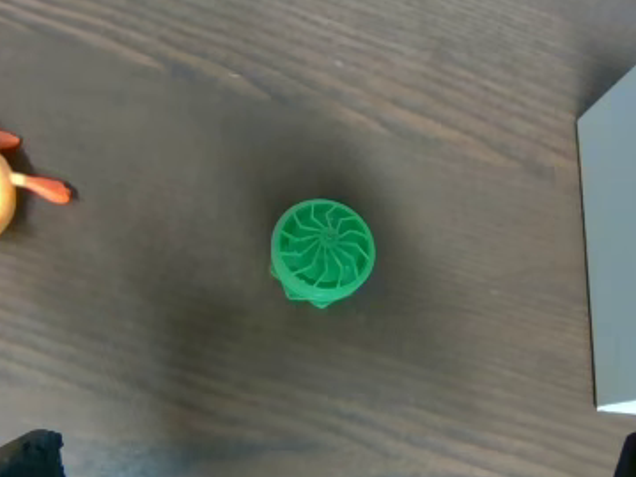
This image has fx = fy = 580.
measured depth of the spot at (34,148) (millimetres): 301
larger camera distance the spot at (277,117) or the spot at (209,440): spot at (277,117)
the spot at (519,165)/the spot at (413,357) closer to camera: spot at (413,357)
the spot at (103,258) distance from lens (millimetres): 286
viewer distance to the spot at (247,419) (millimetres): 271
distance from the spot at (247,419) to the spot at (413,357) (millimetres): 91
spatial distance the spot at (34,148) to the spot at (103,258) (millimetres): 71
